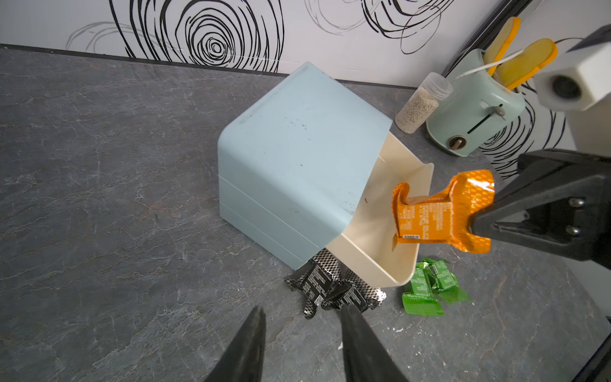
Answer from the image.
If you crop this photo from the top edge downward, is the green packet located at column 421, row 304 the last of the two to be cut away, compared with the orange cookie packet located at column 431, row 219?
Yes.
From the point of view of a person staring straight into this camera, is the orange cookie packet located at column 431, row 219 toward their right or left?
Left.
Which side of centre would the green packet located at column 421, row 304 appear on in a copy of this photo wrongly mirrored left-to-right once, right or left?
Left.
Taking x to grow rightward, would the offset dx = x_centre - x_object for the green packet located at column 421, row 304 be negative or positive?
Negative.
